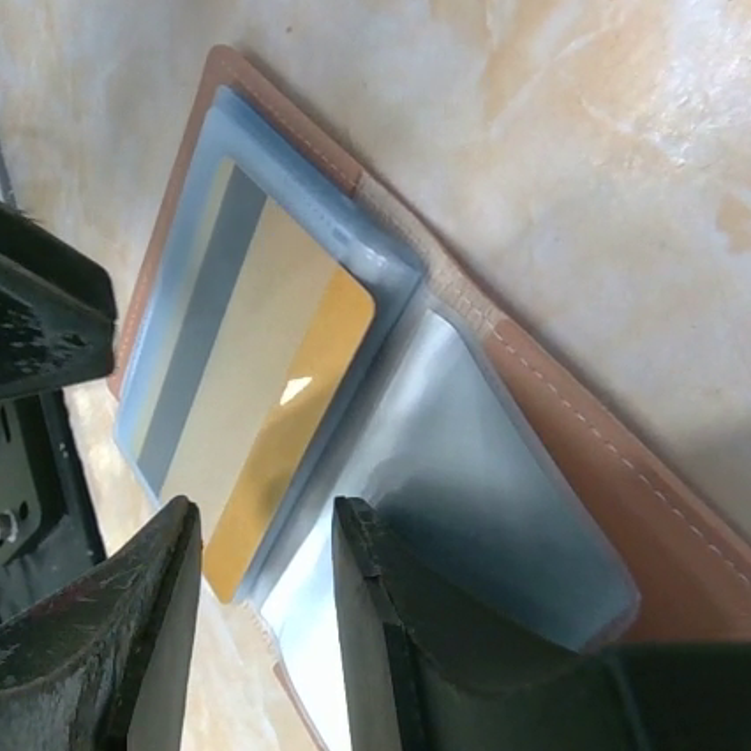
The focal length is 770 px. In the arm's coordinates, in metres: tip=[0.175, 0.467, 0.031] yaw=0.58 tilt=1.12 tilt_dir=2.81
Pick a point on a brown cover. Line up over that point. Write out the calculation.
Brown cover: at (716, 596)
Spot straight below the gripper: (298, 507)
Offset right in the picture ~ 0.076 m
Offset up in the picture ~ -0.001 m
Picture right, in the arm's axes = (cos(yaw), sin(yaw)) = (cos(0.58), sin(0.58)) = (0.836, 0.548)
Picture up, in the arm's axes = (-sin(yaw), cos(yaw)) = (-0.548, 0.836)
Move = offset right * picture right + offset up * picture up = 0.076 * (0.836, 0.548) + (-0.001) * (-0.548, 0.836) = (0.064, 0.041) m
Target = tip + move = (0.175, 0.467) + (0.064, 0.041) = (0.239, 0.508) m
Distance to move = sqrt(0.064**2 + 0.041**2) = 0.076 m
Lined up before moving (within 0.02 m)? 0.076 >= 0.02, so no
